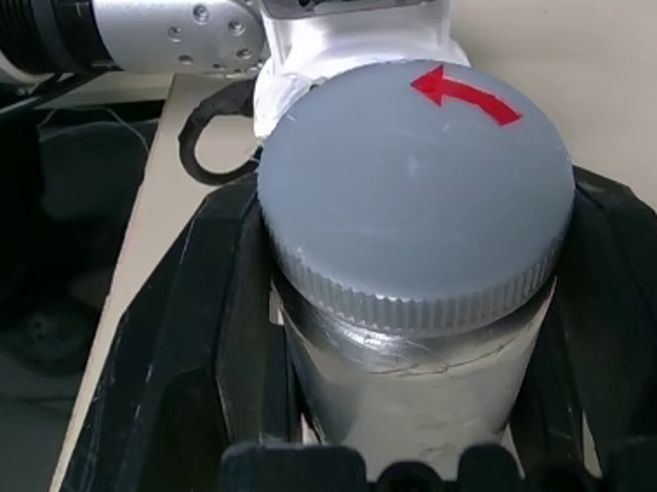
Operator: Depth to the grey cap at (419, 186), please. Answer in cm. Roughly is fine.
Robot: 10cm.
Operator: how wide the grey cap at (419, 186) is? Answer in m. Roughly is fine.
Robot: 0.05m.
